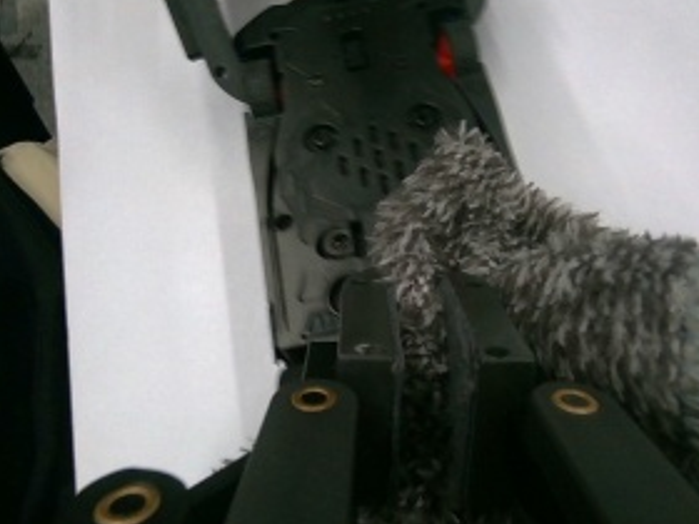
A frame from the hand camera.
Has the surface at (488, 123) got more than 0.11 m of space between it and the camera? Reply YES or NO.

YES

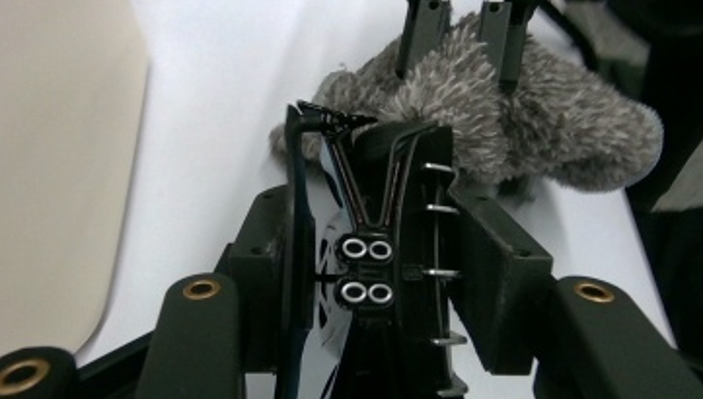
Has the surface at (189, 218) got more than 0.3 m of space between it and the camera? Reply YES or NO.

NO

